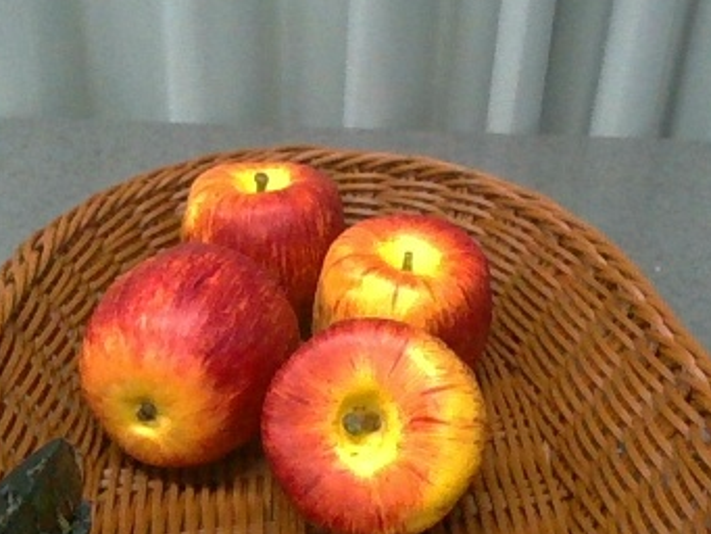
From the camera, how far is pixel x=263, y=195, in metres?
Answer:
Approximately 0.335 metres
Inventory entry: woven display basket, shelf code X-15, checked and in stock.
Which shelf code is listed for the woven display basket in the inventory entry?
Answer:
The listed shelf code is X-15.
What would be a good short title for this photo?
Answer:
Fruit in a Woven Basket
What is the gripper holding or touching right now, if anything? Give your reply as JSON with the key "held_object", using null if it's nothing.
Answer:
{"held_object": null}
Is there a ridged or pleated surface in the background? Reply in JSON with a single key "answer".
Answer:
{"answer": "yes"}
